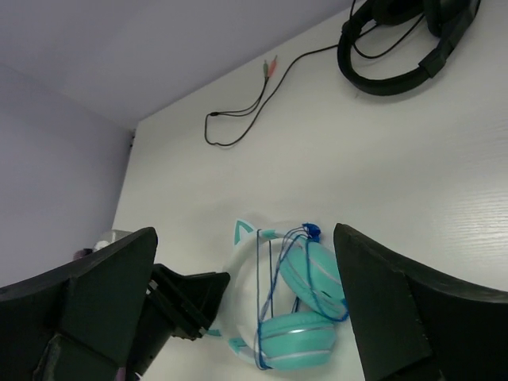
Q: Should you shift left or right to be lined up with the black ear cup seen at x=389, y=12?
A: right
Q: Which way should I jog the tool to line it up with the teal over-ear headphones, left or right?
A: right
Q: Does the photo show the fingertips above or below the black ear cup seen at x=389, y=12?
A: below
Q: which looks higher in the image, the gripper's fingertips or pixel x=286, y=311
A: the gripper's fingertips
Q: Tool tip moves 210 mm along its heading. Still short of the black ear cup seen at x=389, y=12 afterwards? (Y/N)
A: Y
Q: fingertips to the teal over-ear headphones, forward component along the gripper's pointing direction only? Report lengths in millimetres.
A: approx. 9 mm
